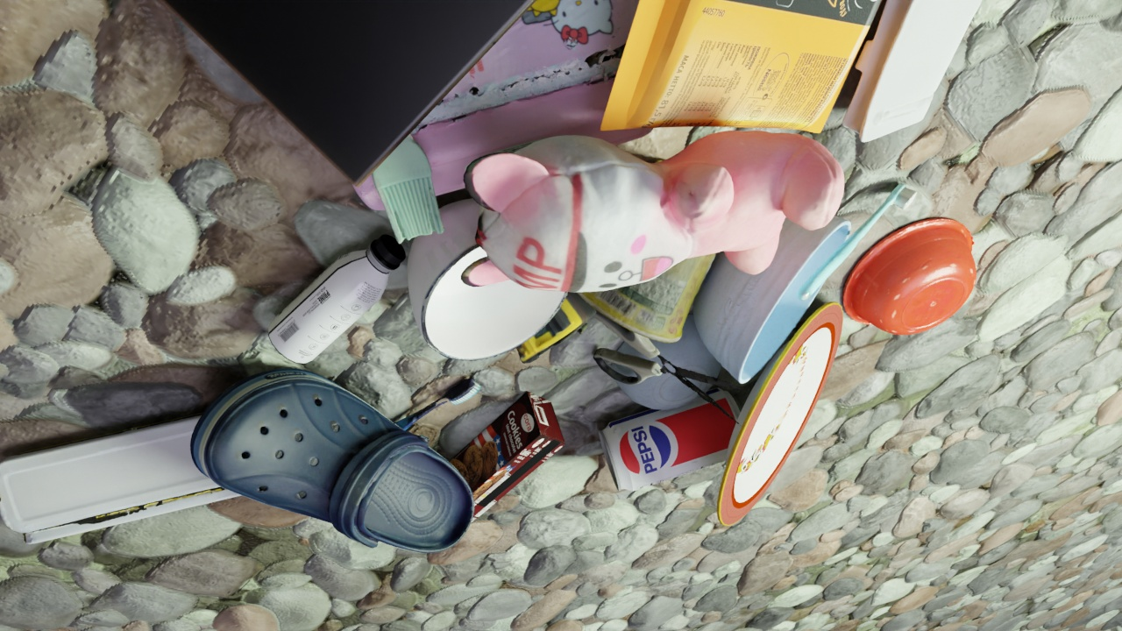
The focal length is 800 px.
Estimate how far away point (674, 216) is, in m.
0.431
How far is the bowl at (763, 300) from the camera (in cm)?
63.6
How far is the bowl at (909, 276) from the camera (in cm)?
74.4
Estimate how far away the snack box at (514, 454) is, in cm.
75.2
